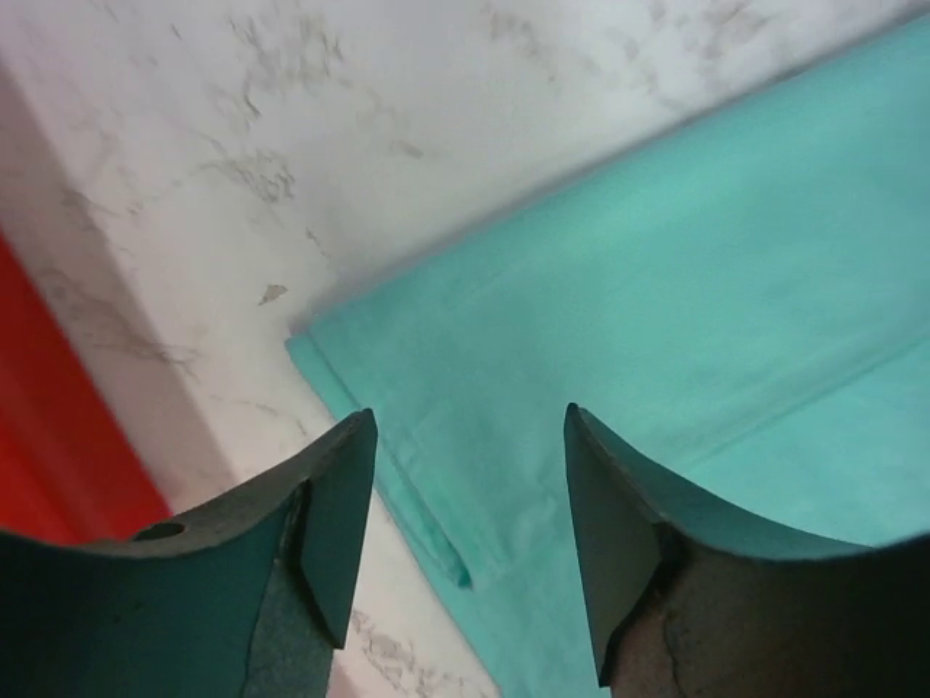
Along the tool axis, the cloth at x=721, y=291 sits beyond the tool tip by 9.2 centimeters.
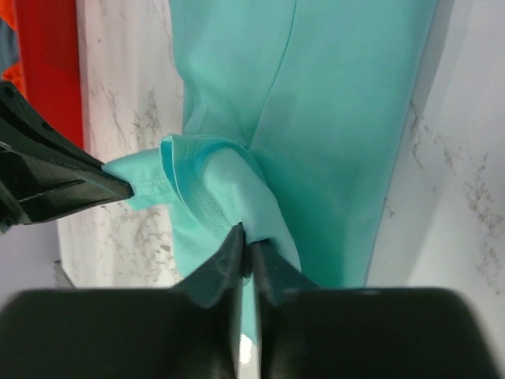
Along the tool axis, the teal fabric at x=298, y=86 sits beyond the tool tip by 10.2 centimeters.
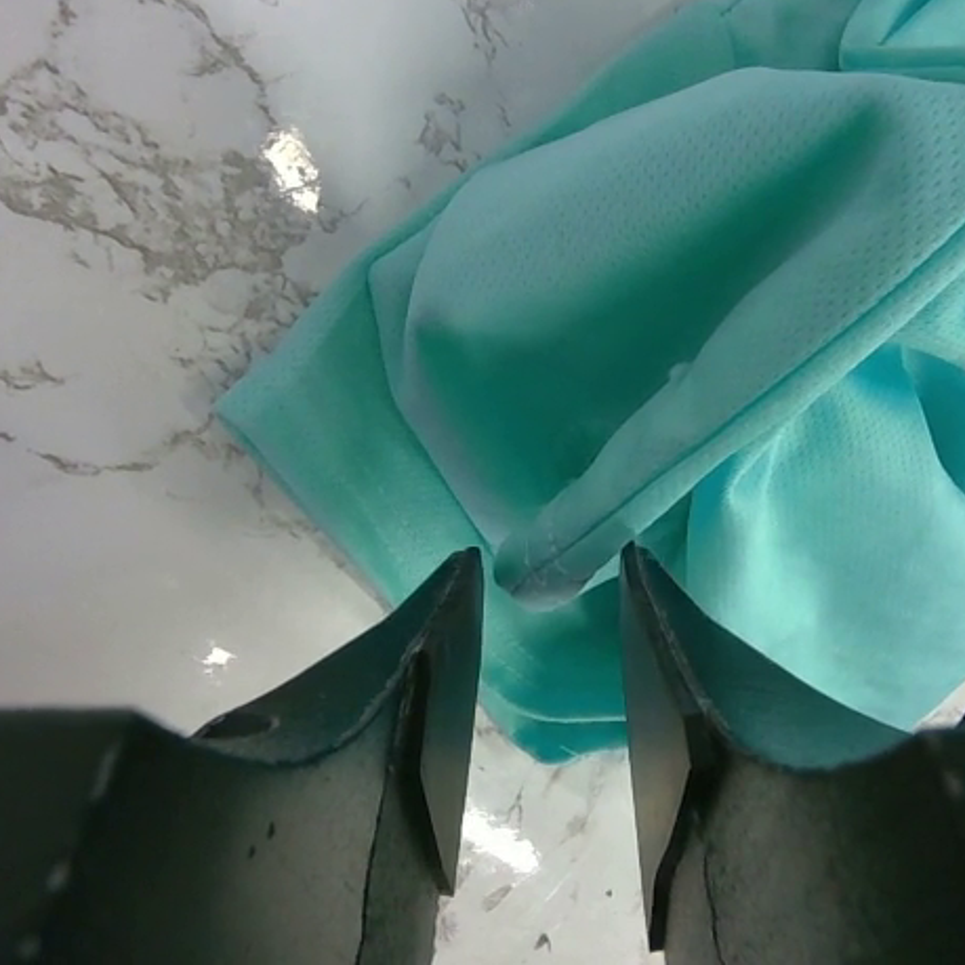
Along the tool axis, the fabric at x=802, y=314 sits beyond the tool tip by 0.6 centimeters.
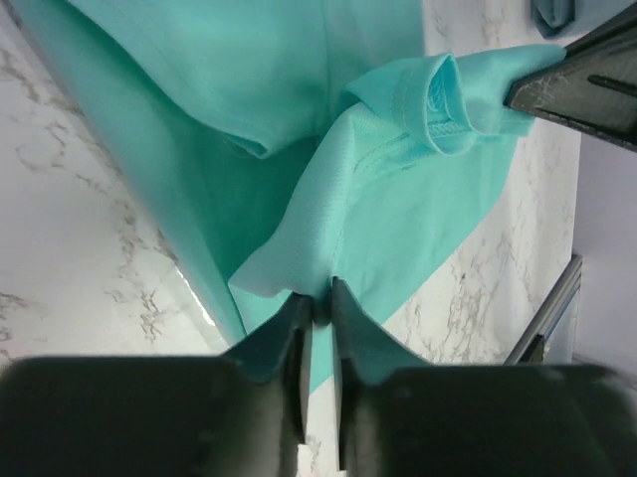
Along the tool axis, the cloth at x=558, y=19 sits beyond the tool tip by 30.2 centimeters.
